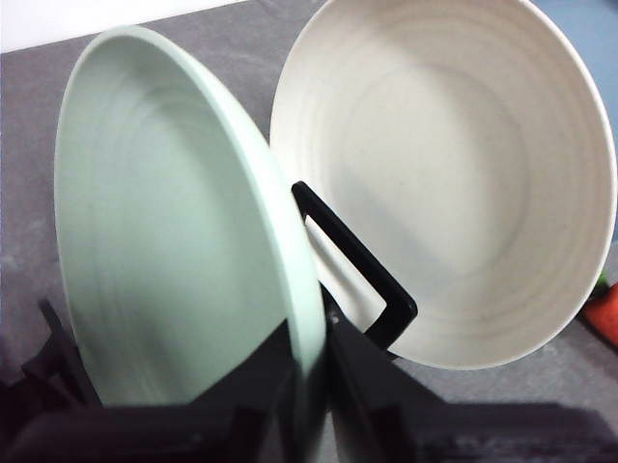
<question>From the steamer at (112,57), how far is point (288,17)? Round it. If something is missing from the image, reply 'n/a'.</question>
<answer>n/a</answer>
